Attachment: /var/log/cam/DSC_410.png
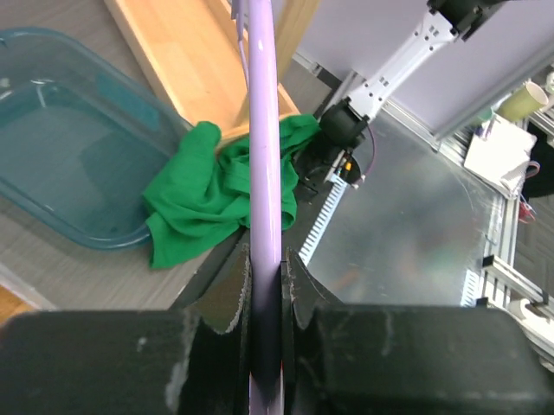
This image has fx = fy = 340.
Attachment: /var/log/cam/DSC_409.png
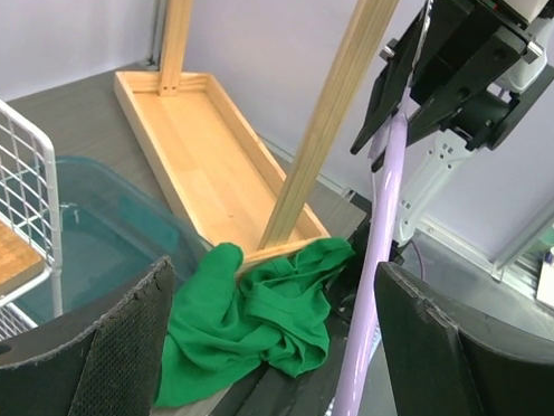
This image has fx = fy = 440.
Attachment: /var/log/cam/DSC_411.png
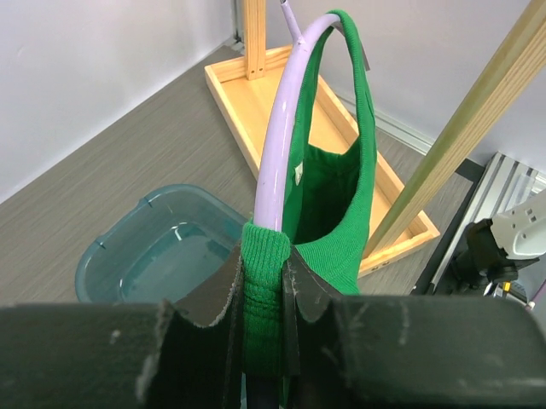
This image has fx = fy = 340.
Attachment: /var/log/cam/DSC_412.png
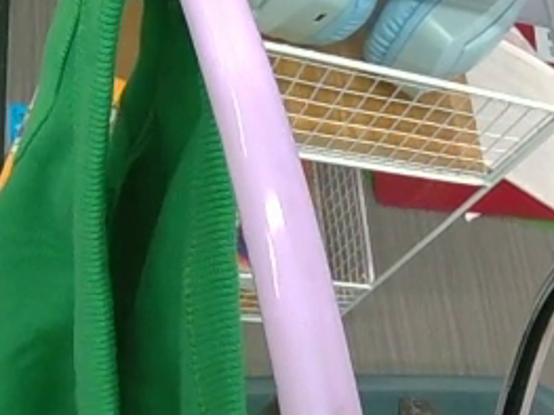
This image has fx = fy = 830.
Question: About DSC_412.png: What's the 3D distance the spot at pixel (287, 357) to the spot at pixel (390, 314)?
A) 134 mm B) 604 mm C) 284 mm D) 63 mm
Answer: B) 604 mm

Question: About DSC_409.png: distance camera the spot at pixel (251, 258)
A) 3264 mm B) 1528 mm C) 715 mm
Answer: C) 715 mm

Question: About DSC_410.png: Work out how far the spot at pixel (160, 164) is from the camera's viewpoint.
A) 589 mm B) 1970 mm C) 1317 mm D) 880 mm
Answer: A) 589 mm

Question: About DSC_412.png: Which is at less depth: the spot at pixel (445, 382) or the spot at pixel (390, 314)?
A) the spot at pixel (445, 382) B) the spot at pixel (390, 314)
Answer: A) the spot at pixel (445, 382)

